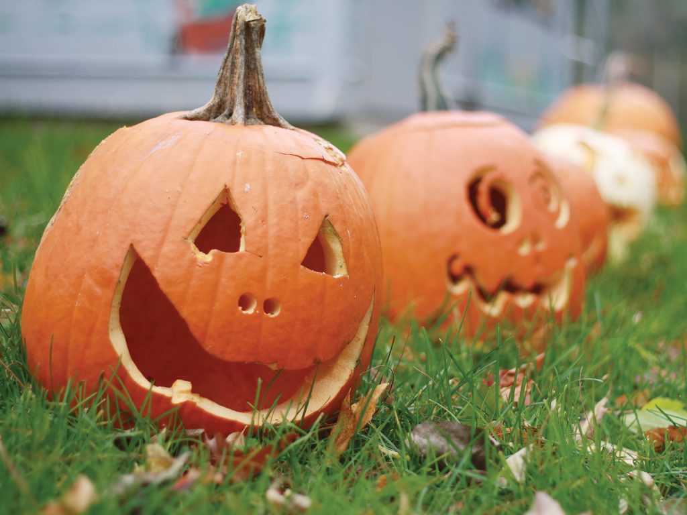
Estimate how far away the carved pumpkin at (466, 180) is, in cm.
103.4
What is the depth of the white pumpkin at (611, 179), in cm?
158.1
